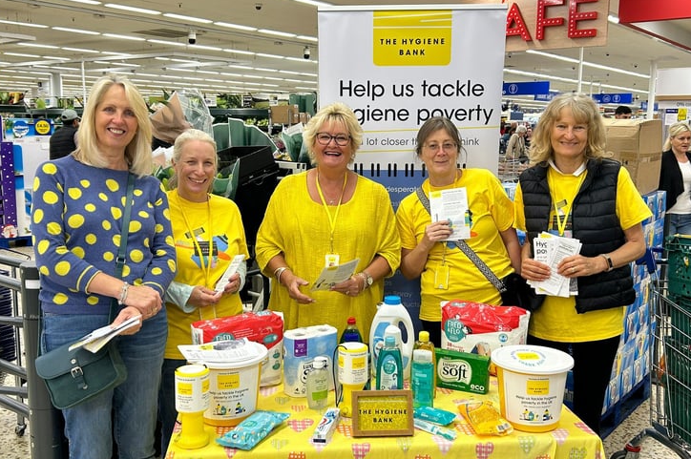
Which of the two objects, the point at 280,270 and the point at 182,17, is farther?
the point at 182,17

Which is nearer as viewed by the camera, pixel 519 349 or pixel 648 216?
pixel 519 349

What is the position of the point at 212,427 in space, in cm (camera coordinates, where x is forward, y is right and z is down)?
(174, -38, 56)

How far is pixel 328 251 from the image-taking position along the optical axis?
98.7 inches

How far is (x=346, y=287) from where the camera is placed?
2.44 meters

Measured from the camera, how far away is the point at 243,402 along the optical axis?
174cm

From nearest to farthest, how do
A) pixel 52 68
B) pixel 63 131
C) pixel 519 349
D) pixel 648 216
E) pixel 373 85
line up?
pixel 519 349 < pixel 648 216 < pixel 373 85 < pixel 63 131 < pixel 52 68

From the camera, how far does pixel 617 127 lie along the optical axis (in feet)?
11.2

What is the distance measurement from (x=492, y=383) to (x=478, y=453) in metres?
0.41

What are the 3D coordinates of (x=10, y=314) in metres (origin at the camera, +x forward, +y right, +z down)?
(3.23, -1.76, 0.45)

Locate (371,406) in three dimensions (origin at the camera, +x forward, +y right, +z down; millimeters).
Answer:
(1687, 72, 487)

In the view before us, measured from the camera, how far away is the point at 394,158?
315cm

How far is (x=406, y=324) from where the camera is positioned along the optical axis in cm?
202

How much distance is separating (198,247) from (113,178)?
1.49ft

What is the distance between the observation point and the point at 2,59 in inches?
819

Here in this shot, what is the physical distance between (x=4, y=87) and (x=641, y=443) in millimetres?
36020

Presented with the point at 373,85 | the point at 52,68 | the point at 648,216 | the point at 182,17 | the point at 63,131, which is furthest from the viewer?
the point at 52,68

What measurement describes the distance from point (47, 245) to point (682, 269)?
2421 mm

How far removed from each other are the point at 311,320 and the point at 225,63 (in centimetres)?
1772

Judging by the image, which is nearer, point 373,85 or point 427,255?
point 427,255

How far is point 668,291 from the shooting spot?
2.59 meters

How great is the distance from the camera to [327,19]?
3.06 meters

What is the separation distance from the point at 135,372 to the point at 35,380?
0.52m
